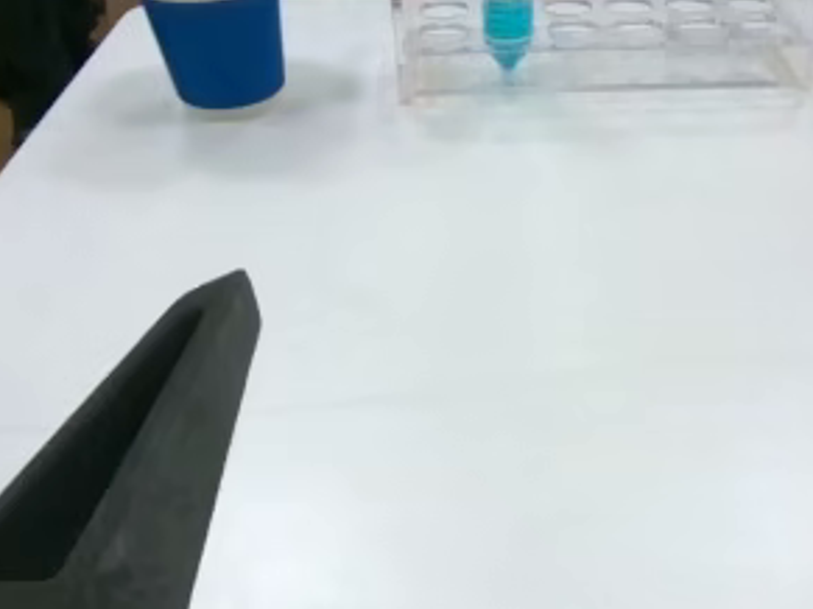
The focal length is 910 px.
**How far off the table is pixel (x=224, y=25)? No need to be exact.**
About 5 cm

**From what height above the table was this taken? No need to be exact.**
About 24 cm

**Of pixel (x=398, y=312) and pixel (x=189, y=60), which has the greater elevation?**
Pixel (x=189, y=60)

